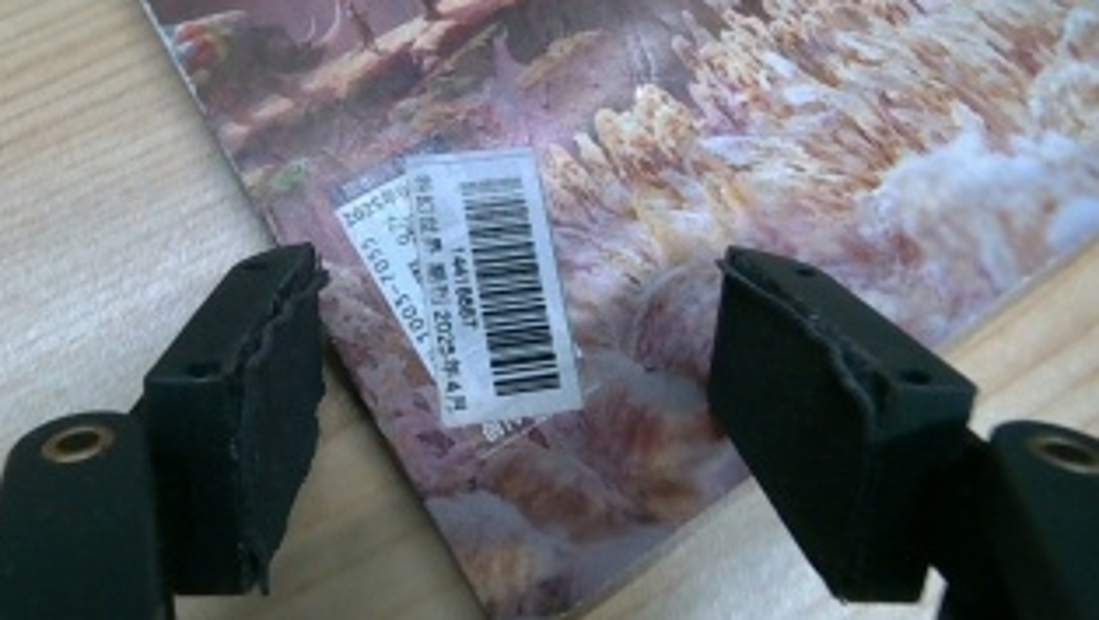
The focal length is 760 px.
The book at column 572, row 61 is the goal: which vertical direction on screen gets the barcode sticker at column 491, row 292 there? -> up
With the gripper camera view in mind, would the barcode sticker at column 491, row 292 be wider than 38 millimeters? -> no
